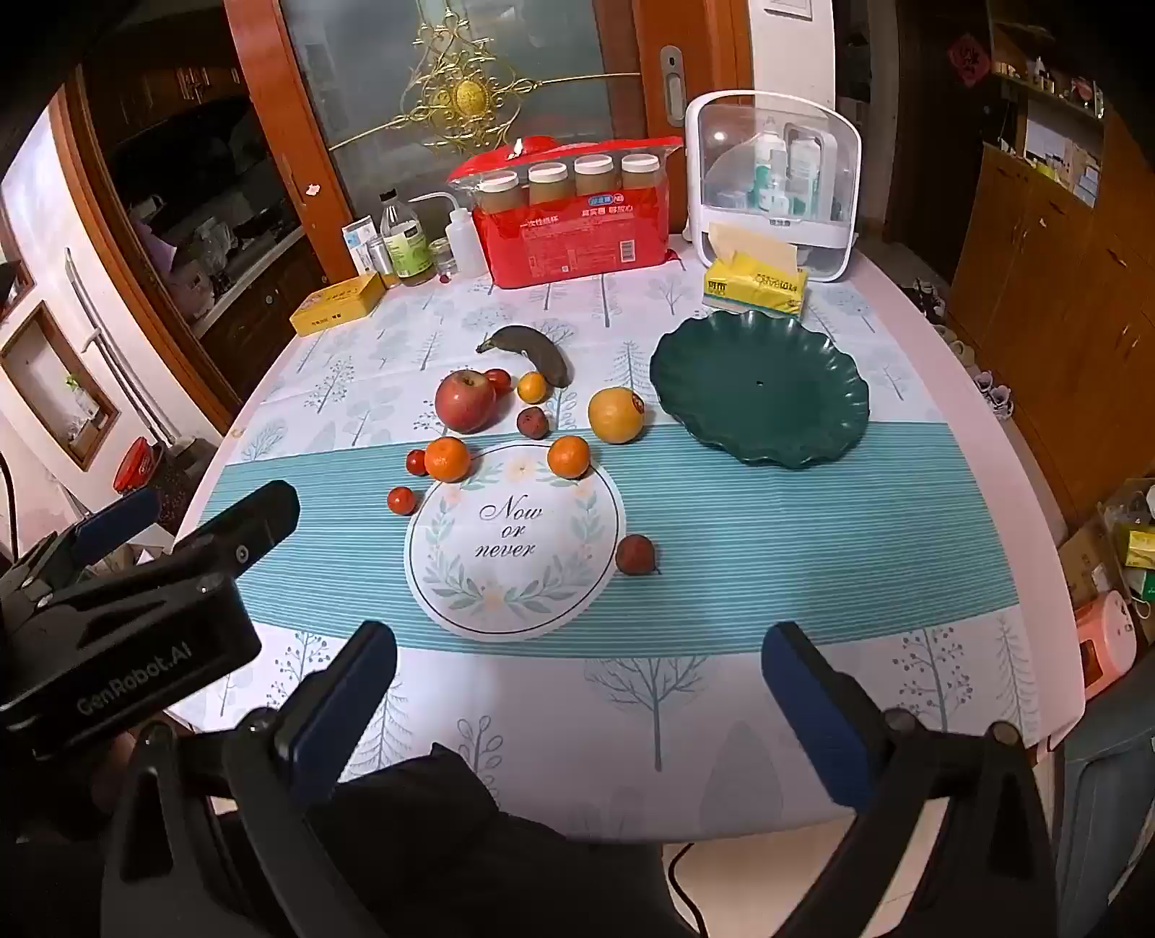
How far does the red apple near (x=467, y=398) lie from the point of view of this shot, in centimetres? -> 42.1 centimetres
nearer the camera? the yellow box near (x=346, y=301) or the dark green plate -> the dark green plate
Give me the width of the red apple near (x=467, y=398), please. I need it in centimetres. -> 6.3 centimetres
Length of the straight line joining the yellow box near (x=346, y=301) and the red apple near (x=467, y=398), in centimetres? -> 46.4 centimetres
